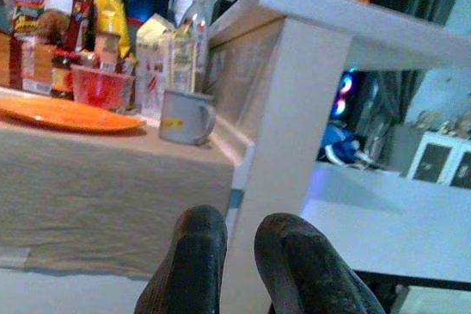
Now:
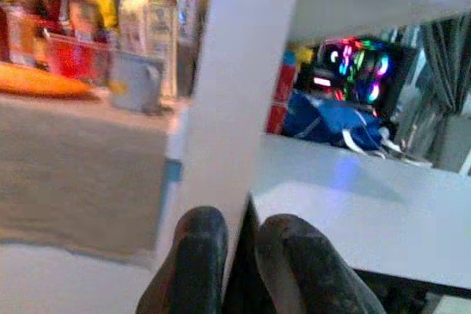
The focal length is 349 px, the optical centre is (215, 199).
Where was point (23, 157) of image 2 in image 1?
[98, 192]
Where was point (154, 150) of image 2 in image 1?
[222, 182]
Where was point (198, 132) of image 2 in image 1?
[259, 164]
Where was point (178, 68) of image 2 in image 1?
hidden
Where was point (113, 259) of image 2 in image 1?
hidden
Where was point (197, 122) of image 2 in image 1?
[259, 156]
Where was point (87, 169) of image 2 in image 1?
[158, 201]
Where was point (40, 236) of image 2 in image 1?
[104, 265]
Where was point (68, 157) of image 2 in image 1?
[141, 191]
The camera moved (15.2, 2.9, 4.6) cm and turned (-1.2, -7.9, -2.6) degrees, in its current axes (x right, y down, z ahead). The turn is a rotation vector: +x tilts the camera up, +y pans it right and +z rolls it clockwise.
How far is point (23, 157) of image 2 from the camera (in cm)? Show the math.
In image 1: (98, 192)
Lens distortion: small
Without the rotation = (98, 192) rotated by (1.2, 7.9, 2.6) degrees = (150, 181)
Disparity in x = 150 - 23 = 127 px
Pixels from centre = 150 - 215 = -65 px
Depth = (focal length · move right - pixels from centre · move ahead) / disparity = (349 · 15.2 - (-65) · 4.6) / 127 = (5304.8 - (-299)) / 127 = 5603.8 / 127 = 44.1 cm
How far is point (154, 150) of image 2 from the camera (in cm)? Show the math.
In image 1: (222, 182)
Lens distortion: small
Without the rotation = (222, 182) rotated by (1.2, 7.9, 2.6) degrees = (272, 176)
Disparity in x = 272 - 154 = 118 px
Pixels from centre = 272 - 215 = 57 px
Depth = (focal length · move right - pixels from centre · move ahead) / disparity = (349 · 15.2 - 57 · 4.6) / 118 = (5304.8 - 262.2) / 118 = 5042.6 / 118 = 42.7 cm
